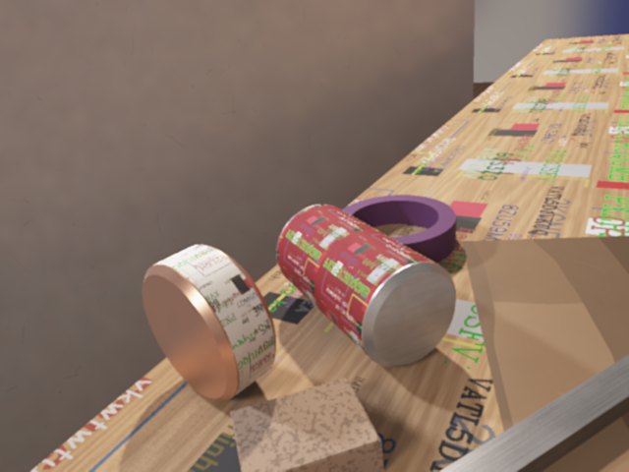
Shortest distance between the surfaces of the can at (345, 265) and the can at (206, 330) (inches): 1.6
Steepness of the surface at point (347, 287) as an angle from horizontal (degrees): 55
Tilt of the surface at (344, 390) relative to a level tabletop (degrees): 0
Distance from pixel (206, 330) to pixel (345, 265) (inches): 3.5
